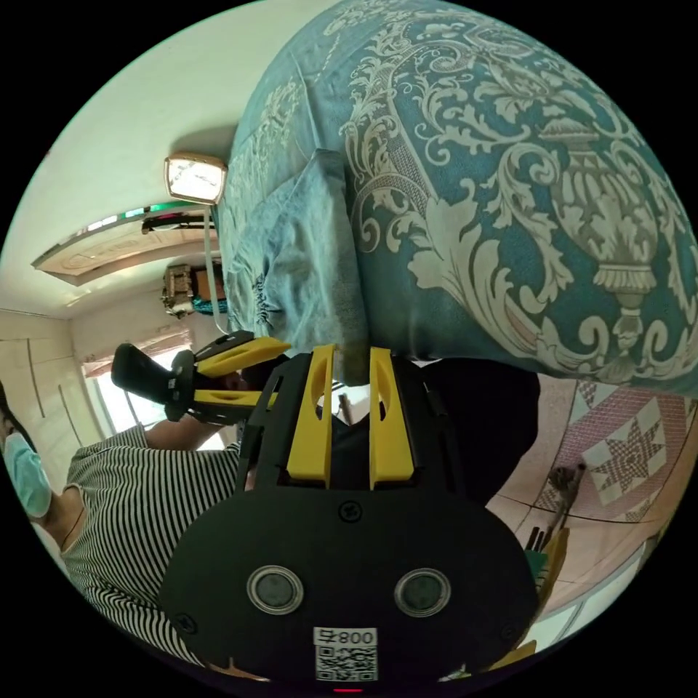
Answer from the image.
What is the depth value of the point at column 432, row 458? Approx. 6.2 cm.
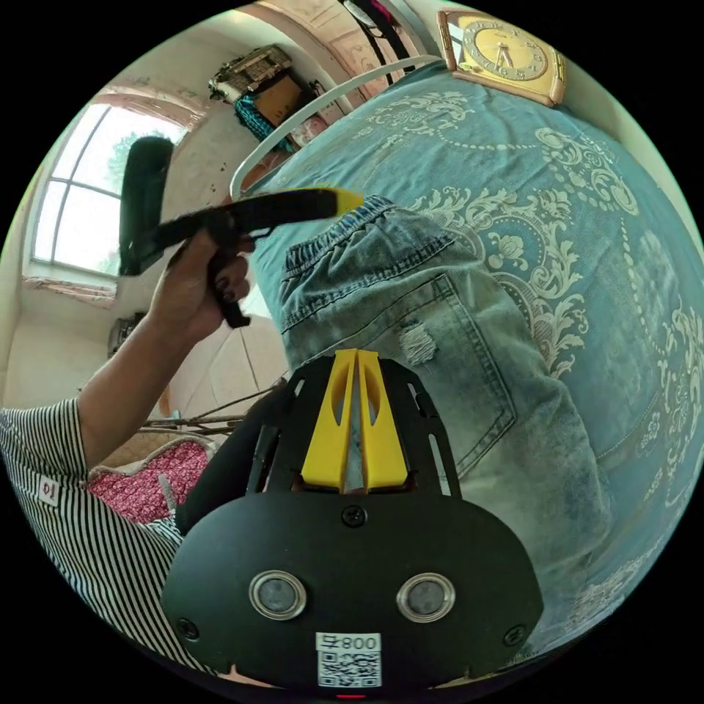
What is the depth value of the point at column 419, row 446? Approx. 6.8 cm.
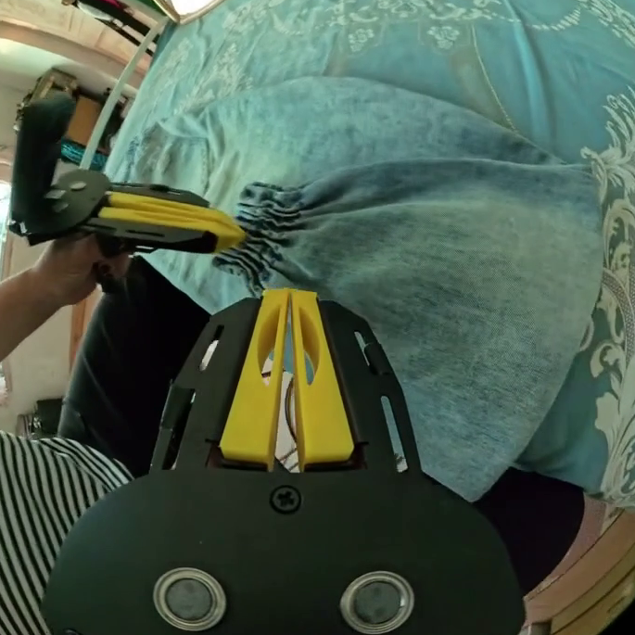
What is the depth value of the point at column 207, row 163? Approx. 33.7 cm.
